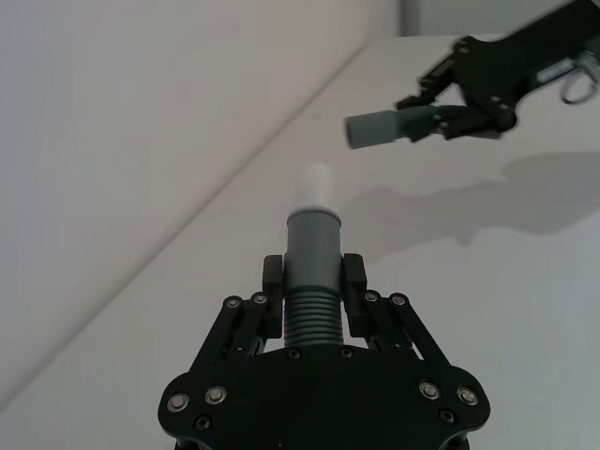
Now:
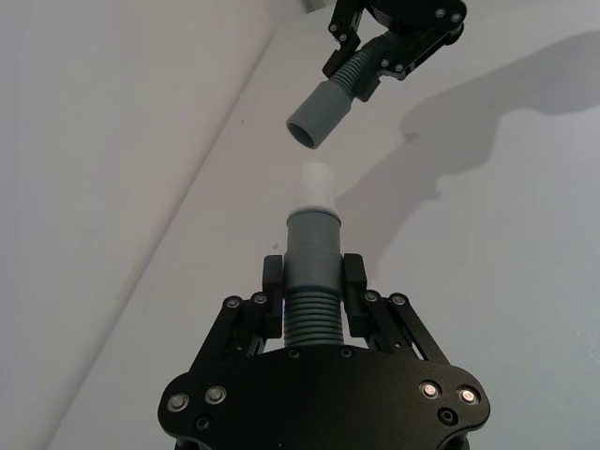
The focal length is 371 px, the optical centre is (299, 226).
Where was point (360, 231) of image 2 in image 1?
[423, 256]
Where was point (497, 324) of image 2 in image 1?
[547, 389]
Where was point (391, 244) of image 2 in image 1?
[452, 278]
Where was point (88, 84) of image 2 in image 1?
[206, 37]
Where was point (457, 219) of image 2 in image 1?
[526, 276]
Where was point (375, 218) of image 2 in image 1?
[441, 249]
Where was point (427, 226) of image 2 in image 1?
[493, 272]
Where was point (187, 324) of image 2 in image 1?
[228, 290]
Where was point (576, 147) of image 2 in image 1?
out of view
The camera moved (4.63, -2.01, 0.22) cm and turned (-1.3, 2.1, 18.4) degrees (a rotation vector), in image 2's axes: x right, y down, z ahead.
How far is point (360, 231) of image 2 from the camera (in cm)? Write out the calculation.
Same point in image 1: (423, 256)
Lens distortion: small
Without the rotation = (423, 256) rotated by (1.3, -2.1, -18.4) degrees = (410, 209)
Disparity in x = 410 - 360 = 50 px
Pixels from centre = 410 - 299 = 111 px
Depth = (focal length * move right - pixels from centre * move ahead) / disparity = (371 * 4.63 - 111 * 0.22) / 50 = (1717.73 - 24.42) / 50 = 1693.31 / 50 = 33.9 cm
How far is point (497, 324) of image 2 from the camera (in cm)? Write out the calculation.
Same point in image 1: (547, 389)
Lens distortion: small
Without the rotation = (547, 389) rotated by (1.3, -2.1, -18.4) degrees = (562, 294)
Disparity in x = 562 - 497 = 65 px
Pixels from centre = 562 - 299 = 263 px
Depth = (focal length * move right - pixels from centre * move ahead) / disparity = (371 * 4.63 - 263 * 0.22) / 65 = (1717.73 - 57.86) / 65 = 1659.87 / 65 = 25.5 cm
